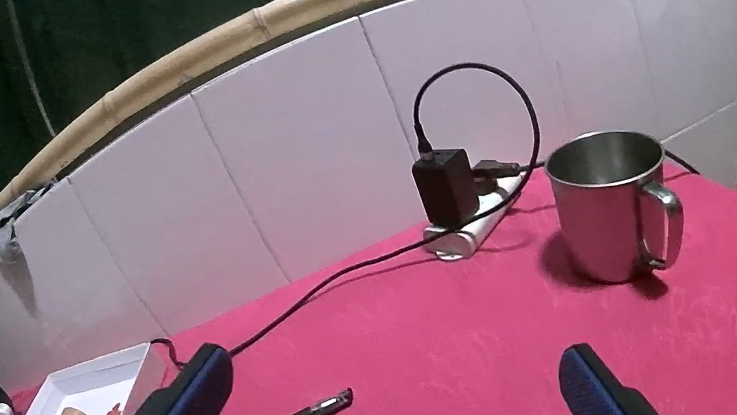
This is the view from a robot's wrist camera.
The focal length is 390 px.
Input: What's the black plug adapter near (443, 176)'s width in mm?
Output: Probably around 53 mm.
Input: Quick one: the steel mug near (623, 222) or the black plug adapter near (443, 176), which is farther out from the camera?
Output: The black plug adapter, it's more distant.
